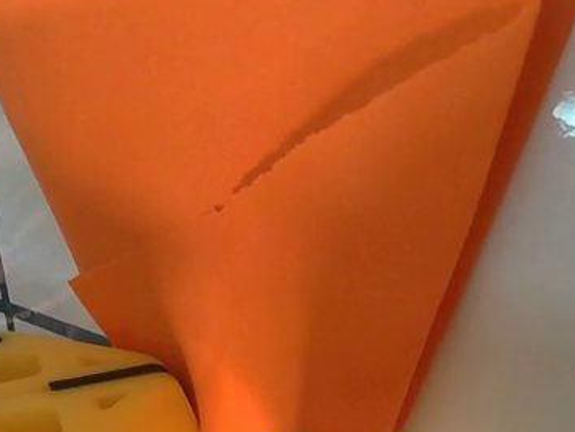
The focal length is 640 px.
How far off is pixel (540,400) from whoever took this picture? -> Its depth is about 7.9 centimetres.
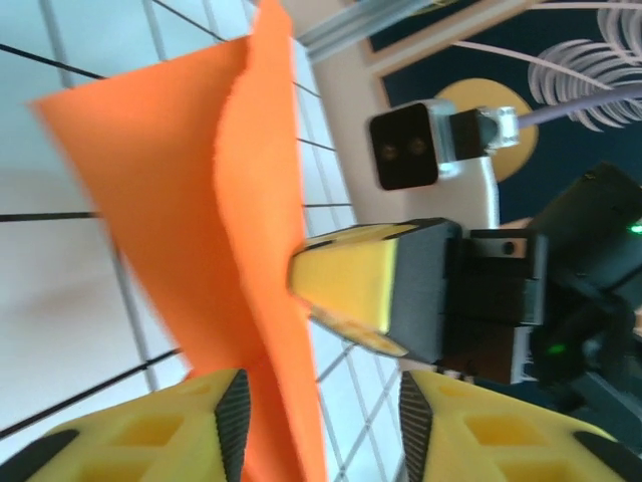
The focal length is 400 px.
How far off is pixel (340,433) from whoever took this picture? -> Its depth is about 45.3 centimetres.
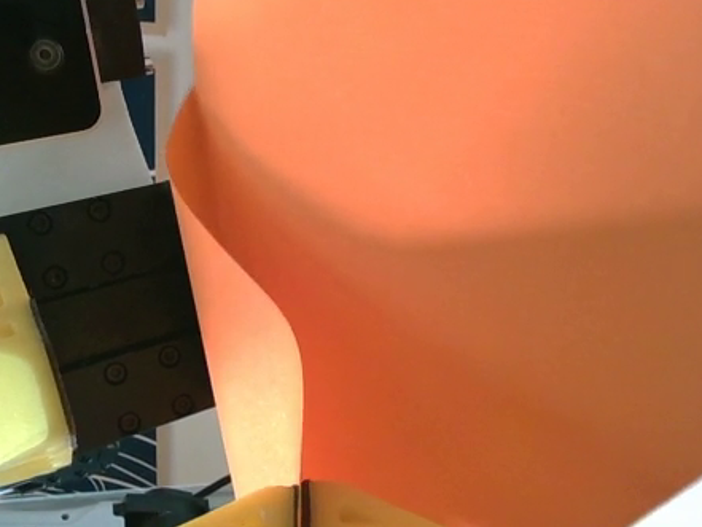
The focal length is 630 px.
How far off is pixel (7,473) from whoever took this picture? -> Its depth is about 11.5 centimetres.
